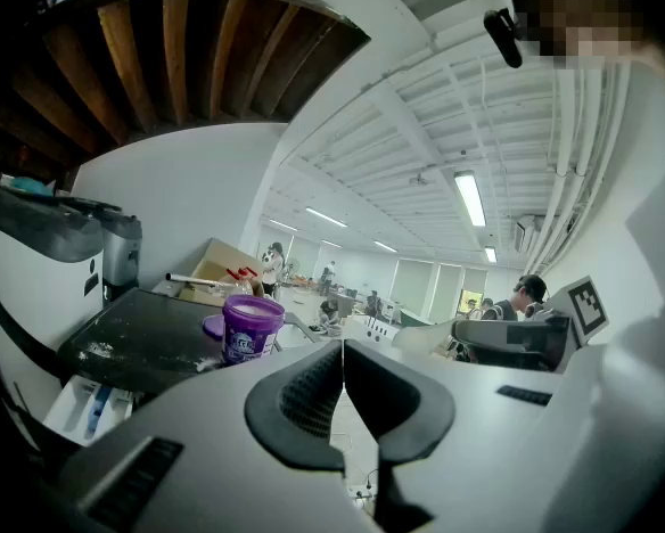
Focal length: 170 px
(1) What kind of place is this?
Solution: A large indoor workspace
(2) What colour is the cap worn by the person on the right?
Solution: The cap is black.
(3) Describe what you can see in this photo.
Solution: A black gripper with two textured fingers points into a large, bright room where several people are sitting or standing in the background. On the left, a tub and a cardboard box sit by a dark surface, and on the right a person in a dark cap is next to some equipment with a black-and-white square marker. The ceiling has white beams and pipes with long lights, and there are wooden beams at the top left.
(4) distance from camera to the spot at (284, 196), in metres?
Solution: About 4.03 m
(5) How far into the scene is the spot at (228, 283), counting from the camera, in metres?
Solution: About 1.00 m
(6) What's the camera-distance offset of the spot at (219, 147) beyond the spot at (218, 303), in metres?
Solution: About 0.36 m
(7) Estimate how far from the lens the purple tub at (252, 327) is. Measure in metres.
Solution: About 0.37 m
